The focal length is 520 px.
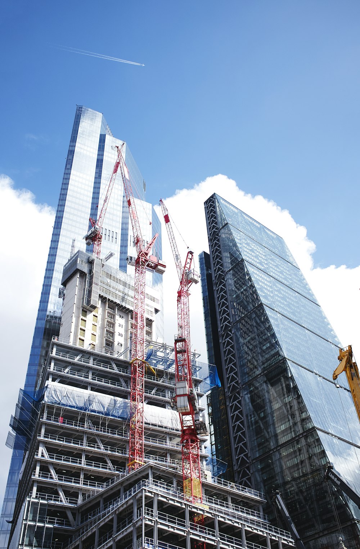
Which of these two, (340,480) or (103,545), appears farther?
(340,480)

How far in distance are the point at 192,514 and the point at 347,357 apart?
92.9ft

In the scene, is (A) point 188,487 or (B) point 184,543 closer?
(B) point 184,543

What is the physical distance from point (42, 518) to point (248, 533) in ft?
89.1

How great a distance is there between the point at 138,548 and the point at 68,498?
22145 mm

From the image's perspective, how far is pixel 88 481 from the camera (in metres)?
77.6

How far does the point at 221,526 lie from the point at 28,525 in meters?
24.7

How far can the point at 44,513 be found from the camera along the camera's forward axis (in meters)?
68.6

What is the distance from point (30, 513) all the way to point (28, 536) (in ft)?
9.59

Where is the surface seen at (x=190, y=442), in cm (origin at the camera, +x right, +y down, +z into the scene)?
(163, 2576, 7938)

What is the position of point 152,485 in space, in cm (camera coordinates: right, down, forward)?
(-340, 2630, 6481)

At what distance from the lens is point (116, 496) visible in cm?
7112

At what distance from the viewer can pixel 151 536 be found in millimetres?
59469

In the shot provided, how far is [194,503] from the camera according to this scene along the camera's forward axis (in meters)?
66.9

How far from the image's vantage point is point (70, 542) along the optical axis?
68.6 meters

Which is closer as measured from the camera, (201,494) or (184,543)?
(184,543)

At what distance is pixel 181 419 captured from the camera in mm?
79312

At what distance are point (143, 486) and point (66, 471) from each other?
2327cm

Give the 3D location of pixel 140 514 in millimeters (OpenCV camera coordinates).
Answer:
(-4345, 26729, 57688)

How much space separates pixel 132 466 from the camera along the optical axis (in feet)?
256

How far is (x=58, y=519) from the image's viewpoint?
70188 millimetres
